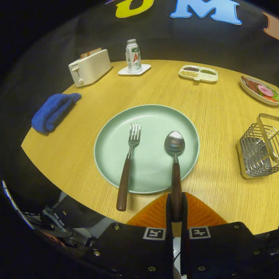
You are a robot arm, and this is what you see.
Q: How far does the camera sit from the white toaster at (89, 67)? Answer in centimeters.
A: Around 44.5 cm.
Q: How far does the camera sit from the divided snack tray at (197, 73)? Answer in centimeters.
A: Around 39.4 cm.
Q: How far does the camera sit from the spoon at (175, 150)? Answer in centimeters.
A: Around 22.2 cm.
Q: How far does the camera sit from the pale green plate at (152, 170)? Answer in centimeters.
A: Around 22.5 cm.
